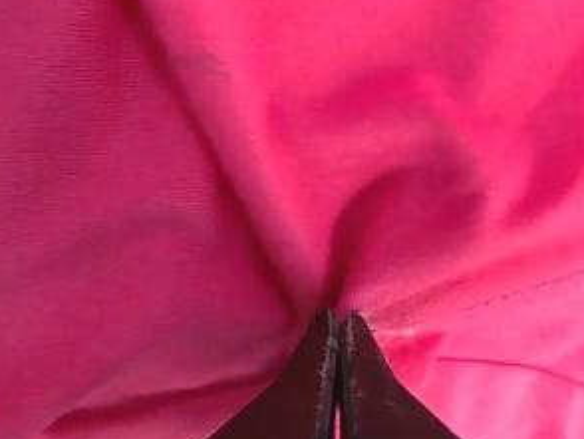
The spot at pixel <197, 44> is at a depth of 11.1 cm.
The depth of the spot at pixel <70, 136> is 11.0 cm.
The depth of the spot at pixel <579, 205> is 14.3 cm.
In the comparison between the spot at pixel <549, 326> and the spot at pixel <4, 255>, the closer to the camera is the spot at pixel <4, 255>.
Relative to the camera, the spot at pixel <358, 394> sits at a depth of 10.3 cm.
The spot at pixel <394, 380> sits 10.9 cm from the camera.
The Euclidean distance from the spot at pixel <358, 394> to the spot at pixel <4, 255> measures 5.3 cm.
